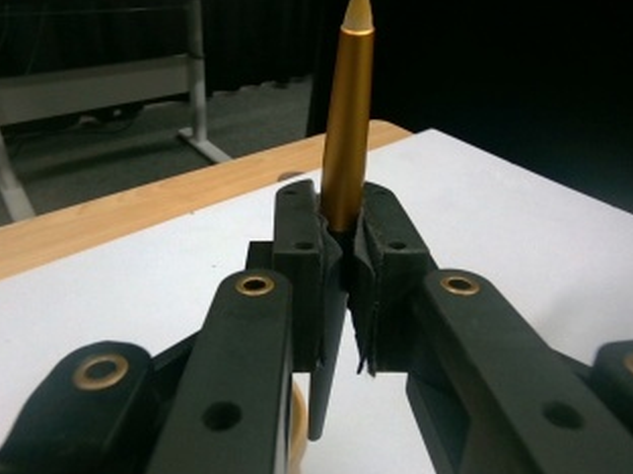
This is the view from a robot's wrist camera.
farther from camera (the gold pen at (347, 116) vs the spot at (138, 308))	the spot at (138, 308)
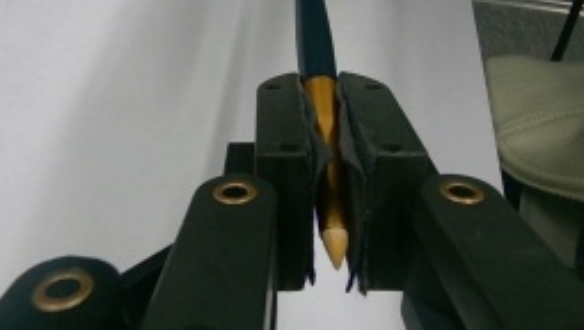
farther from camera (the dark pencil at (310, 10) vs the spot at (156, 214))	the spot at (156, 214)
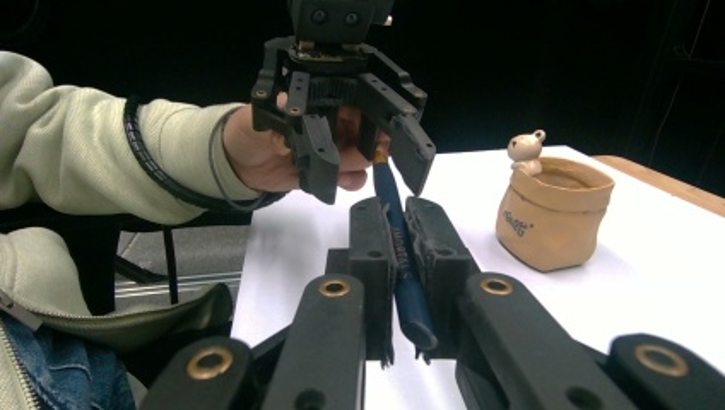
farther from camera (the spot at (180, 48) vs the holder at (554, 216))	the spot at (180, 48)
